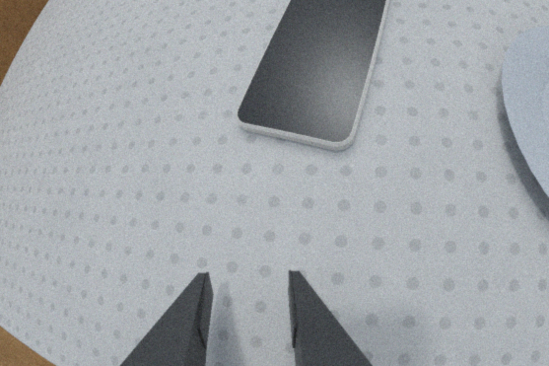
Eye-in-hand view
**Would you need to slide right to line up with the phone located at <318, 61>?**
Yes.

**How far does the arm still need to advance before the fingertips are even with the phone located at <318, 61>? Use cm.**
About 9.6 centimeters.

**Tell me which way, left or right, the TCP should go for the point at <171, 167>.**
Easy: left.

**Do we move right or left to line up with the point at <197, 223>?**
Pretty sure it's left.

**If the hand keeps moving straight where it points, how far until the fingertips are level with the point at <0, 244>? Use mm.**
Close to 84 millimeters.

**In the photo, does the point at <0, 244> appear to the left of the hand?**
Yes.

